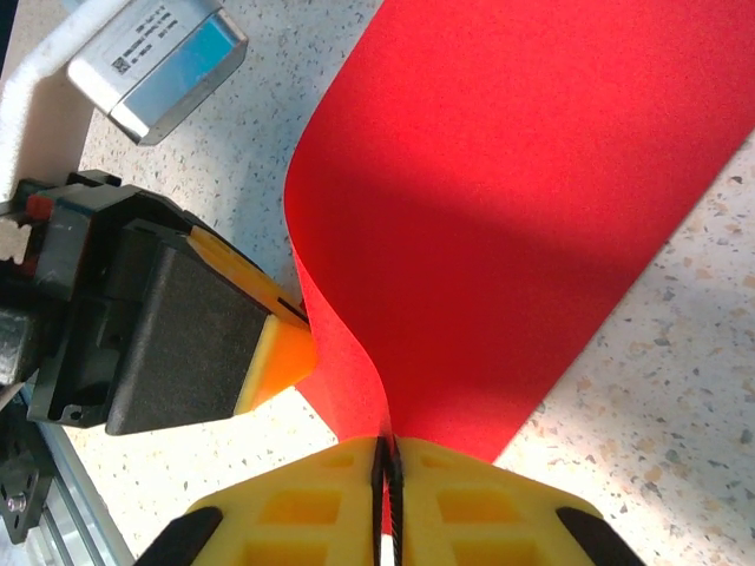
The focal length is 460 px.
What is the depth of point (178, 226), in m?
0.158
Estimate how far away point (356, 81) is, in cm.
17.5
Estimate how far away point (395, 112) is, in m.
0.164
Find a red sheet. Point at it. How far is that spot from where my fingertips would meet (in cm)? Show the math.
Where the fingertips would meet: pixel (386, 459), depth ~ 9.3 cm
Red sheet: pixel (501, 156), depth ~ 14.2 cm
Ahead = object depth - fingertip depth = 14.2 - 9.3 = 4.9 cm
Right of the fingertips ~ 3.6 cm
Down from the fingertips ~ -7.5 cm
Straight-line distance = sqrt(ahead**2 + right**2 + down**2) = sqrt(4.9**2 + 3.6**2 + (-7.5)**2) = 9.7 cm
